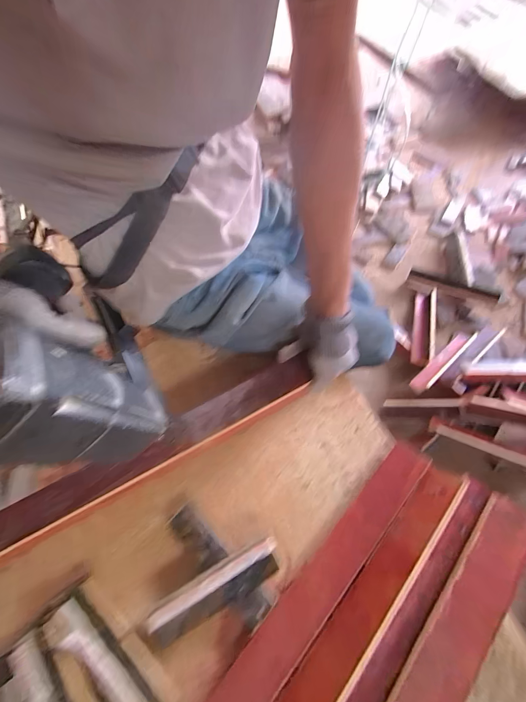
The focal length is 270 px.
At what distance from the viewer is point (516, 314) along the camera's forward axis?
116.6 cm

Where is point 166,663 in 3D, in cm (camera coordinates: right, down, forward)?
(-11.0, 35.6, 31.3)

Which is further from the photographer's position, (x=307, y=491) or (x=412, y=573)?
(x=307, y=491)

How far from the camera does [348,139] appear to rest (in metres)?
0.274

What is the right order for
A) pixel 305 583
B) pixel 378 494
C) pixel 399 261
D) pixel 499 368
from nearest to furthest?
pixel 305 583
pixel 378 494
pixel 499 368
pixel 399 261

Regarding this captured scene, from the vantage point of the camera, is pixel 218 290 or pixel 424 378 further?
pixel 424 378

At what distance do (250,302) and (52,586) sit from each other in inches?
18.31

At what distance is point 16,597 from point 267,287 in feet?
1.789

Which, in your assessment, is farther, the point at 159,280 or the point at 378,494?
the point at 378,494

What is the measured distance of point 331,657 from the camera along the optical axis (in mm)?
308

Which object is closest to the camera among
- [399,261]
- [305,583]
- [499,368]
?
[305,583]

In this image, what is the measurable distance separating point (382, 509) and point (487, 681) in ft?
0.663

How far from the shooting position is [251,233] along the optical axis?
0.439 meters

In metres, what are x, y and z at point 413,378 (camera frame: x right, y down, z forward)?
(0.556, 0.101, 1.013)

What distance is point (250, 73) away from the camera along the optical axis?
23.8 centimetres

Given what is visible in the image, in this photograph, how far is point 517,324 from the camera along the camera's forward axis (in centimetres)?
114.0

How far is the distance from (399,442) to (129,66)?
513 millimetres

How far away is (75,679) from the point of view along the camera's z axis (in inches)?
11.65

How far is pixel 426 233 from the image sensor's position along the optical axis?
139.3cm

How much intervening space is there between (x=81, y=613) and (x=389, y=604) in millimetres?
361

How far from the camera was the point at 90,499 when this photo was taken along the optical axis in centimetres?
34.9

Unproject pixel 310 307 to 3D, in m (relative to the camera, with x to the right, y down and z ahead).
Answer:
(0.063, -0.057, 0.361)

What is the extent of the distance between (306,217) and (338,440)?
0.326 metres
